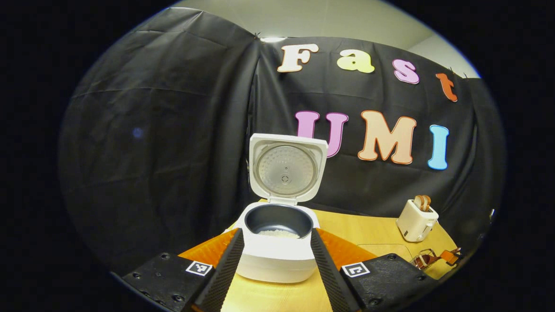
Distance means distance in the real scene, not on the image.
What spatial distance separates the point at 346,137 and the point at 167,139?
0.83 meters

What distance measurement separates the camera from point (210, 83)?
611mm

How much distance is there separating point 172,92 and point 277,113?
58.2cm

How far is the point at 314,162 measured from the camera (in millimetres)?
425

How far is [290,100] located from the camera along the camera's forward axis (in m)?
0.83

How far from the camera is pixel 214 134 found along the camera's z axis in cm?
71.0

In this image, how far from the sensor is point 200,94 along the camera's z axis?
585 mm

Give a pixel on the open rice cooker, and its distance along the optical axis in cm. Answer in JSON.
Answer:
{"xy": [280, 228], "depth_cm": 45.6}

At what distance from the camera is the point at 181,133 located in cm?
54.9

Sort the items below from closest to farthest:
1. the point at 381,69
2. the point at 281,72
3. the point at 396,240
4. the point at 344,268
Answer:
the point at 344,268 → the point at 396,240 → the point at 381,69 → the point at 281,72

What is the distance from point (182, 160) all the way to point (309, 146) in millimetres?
531

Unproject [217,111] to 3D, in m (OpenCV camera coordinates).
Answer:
(-0.299, -0.256, 0.691)

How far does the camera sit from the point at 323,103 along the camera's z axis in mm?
754

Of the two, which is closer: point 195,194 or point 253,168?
point 253,168

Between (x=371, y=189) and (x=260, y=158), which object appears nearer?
(x=260, y=158)

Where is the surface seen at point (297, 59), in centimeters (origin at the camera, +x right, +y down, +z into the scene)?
(12.3, -69.6, 77.0)

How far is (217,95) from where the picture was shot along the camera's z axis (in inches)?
26.06

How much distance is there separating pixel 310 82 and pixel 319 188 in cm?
69.8
